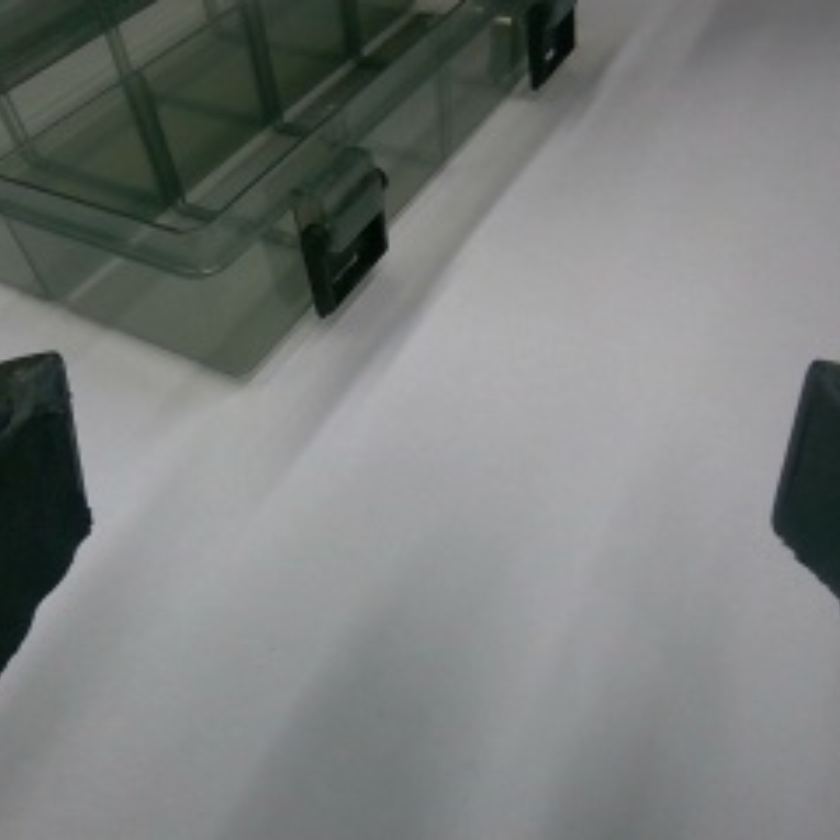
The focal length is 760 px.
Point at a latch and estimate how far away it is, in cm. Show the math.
Location: (341, 201)
Edges: (341, 159), (341, 302)
Size in pixels = 302 − 159 = 143 px
Real size ≈ 3.2 cm
Depth = focal length × real size ÷ size in pixels = 760 × 3.2 ÷ 143 = 17.0 cm
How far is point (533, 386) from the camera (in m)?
0.16
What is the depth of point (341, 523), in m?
0.15
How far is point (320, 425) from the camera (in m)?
0.16
